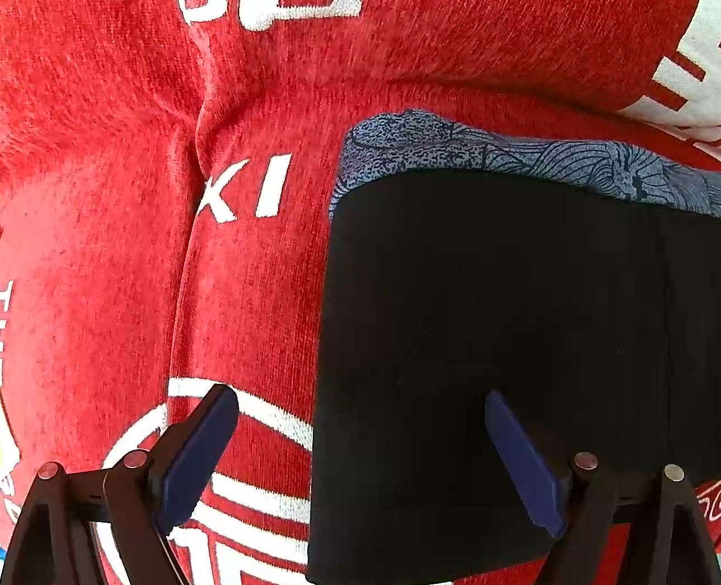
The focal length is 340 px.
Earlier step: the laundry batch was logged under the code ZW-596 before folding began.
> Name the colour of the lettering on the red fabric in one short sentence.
The lettering is white.
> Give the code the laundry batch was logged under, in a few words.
Batch code ZW-596
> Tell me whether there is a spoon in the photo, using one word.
No
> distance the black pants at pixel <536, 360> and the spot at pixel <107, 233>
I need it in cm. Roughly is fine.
Straight line: 30 centimetres.
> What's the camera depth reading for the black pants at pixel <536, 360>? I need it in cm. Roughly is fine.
Looks like 12 centimetres.
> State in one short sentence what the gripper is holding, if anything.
The gripper is open and isn't holding anything.
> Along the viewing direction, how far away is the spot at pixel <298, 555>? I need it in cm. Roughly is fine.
Roughly 16 centimetres.
